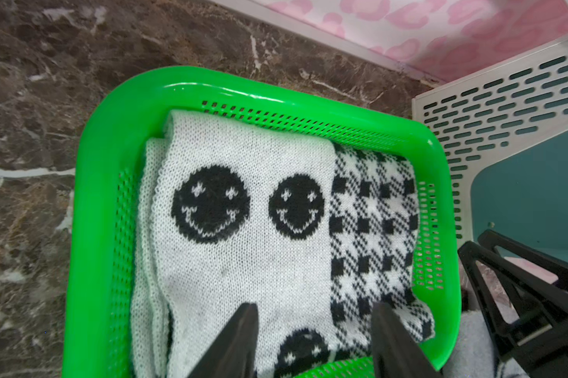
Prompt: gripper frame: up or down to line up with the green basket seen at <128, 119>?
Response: up

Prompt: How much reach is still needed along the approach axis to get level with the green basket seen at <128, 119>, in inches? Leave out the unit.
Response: 3.6

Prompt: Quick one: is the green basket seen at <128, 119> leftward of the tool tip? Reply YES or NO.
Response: YES

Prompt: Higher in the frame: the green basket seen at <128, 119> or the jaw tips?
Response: the green basket seen at <128, 119>

